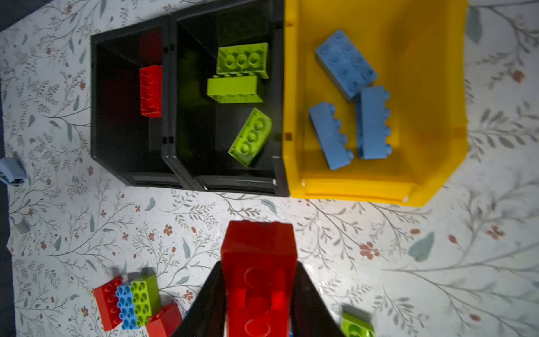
Query: If fog creeps into the image from the top edge, which of the green brick located at <251, 138> or the red lego located at <104, 293> is swallowed first?
Result: The green brick.
Query: Which direction, right or left, would you tug the yellow bin located at <407, 35> to get it nearer the middle of the image?
Result: Left.
Query: If this image were projected onto a thin translucent screen, which side of the green brick located at <251, 138> would the red lego located at <104, 293> seem to be on, left or right, to someone standing behind the screen?
Result: Right.
Query: The gripper is over the green brick located at <251, 138> and must go to the red lego located at <104, 293>. Which way across the image should it move, right or left?
Result: Left.
